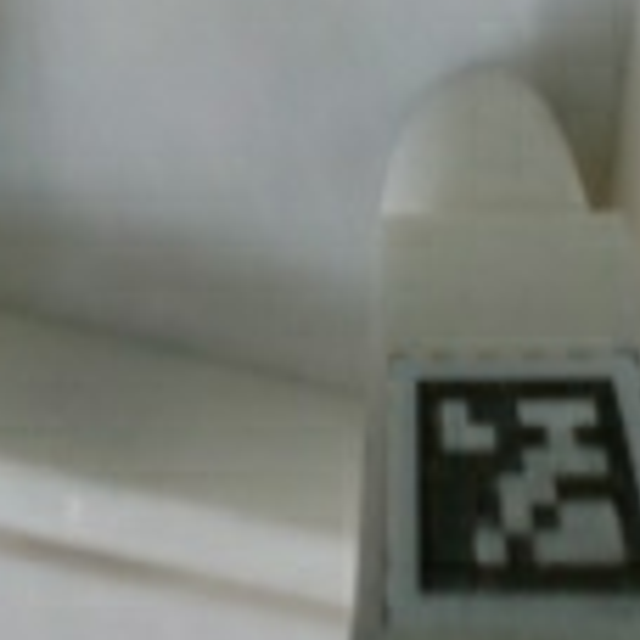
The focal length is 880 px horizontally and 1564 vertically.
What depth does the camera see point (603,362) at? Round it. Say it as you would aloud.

Nine centimetres

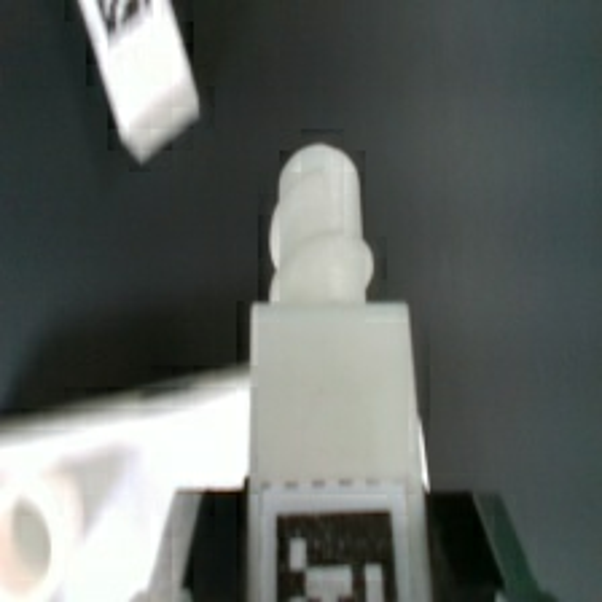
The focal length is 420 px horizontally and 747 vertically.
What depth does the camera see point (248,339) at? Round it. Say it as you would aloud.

Twenty centimetres

